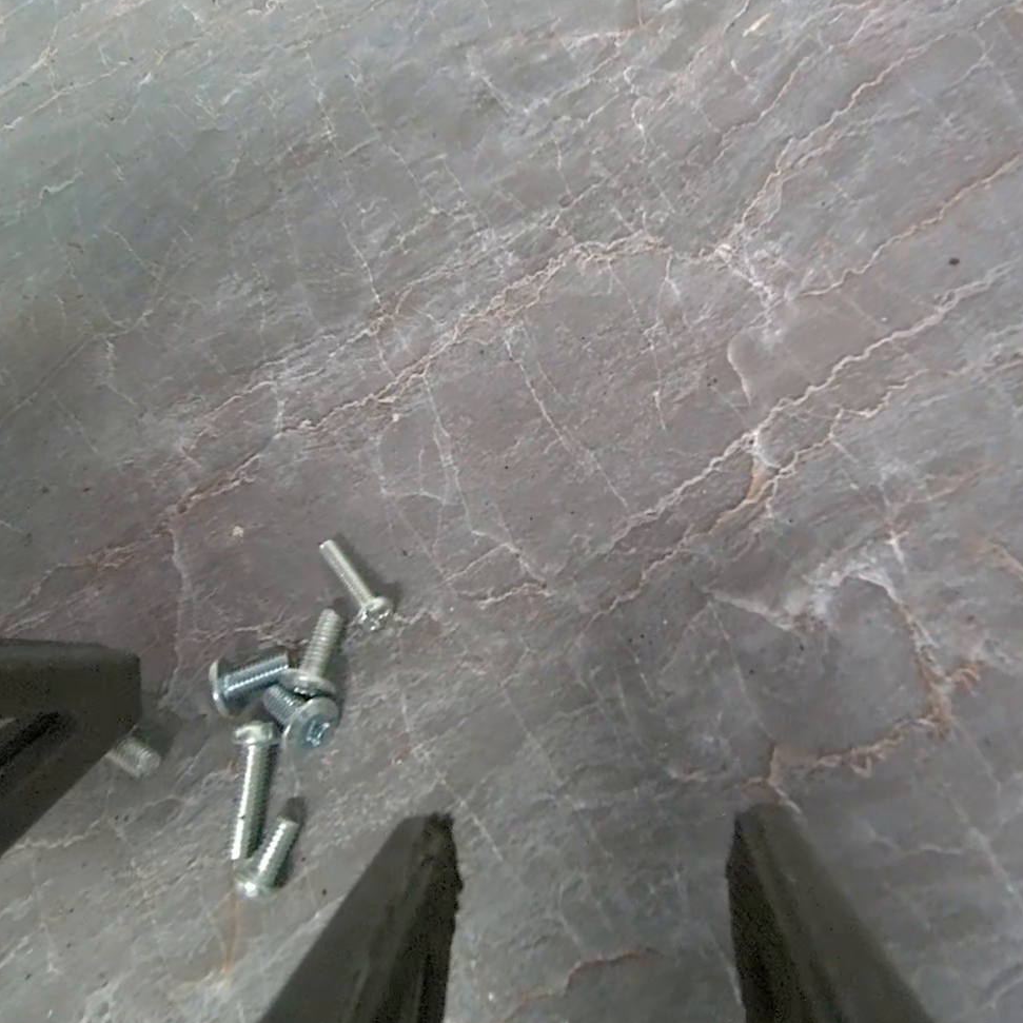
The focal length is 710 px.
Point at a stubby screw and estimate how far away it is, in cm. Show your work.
Pixel: (370, 607)
Endpoints: (323, 558), (383, 623)
Apparent size = √((383 - 323)² + (623 - 558)²) = 88 px
Physical size ≈ 2.0 cm
Distance = focal length × physical size / apparent size = 710 × 2.0 / 88 = 16.1 cm
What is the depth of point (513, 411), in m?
0.162
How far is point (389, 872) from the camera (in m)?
0.084
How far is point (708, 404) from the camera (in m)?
0.151
